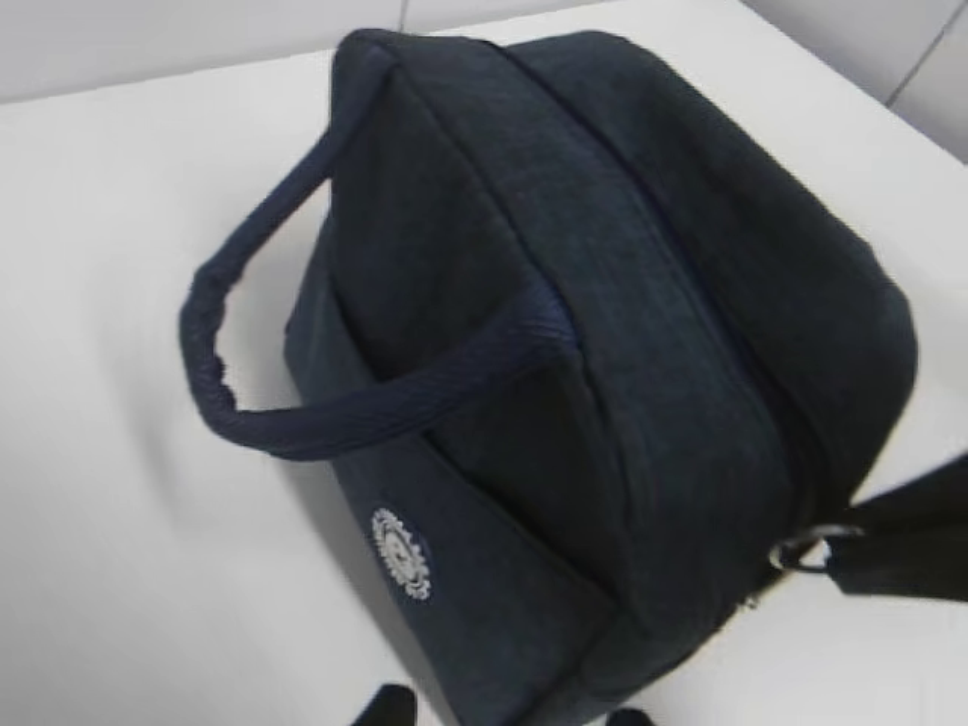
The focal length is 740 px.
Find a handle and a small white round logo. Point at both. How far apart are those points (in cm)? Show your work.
Handle: at (530, 333), depth ≈ 18.2 cm
Small white round logo: at (401, 555), depth ≈ 26.4 cm
Gap in the image plane ≈ 8.8 cm
Depth gap = 26.4 - 18.2 = 8.2 cm
Distance = √(gap in the image plane² + depth gap²) = √(8.8² + 8.2²) = 12.0 cm
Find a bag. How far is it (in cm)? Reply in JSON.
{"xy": [602, 366], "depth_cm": 17.9}
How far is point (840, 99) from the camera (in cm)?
60.2
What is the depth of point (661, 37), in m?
0.594
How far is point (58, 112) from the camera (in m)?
0.425
